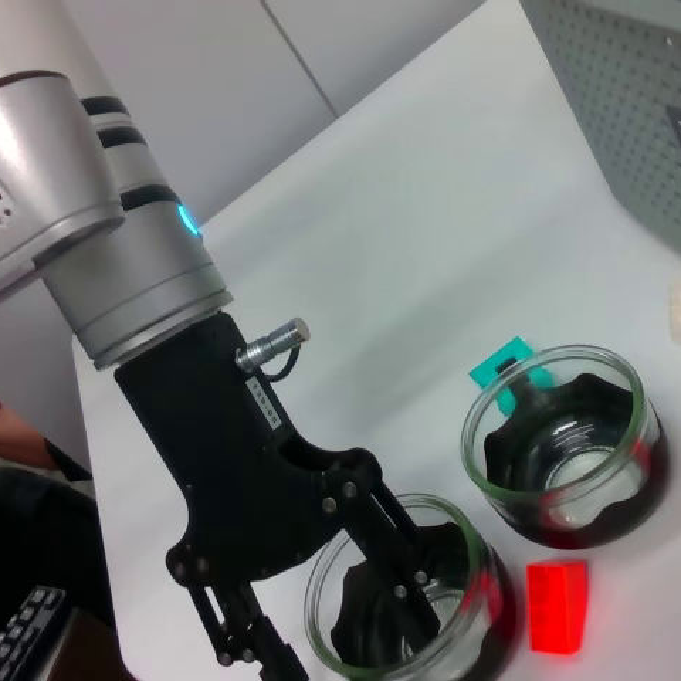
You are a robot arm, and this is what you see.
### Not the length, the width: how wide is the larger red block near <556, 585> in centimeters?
I'd say 2.2 centimeters.

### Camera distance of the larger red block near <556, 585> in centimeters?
Roughly 32.2 centimeters from the viewpoint.

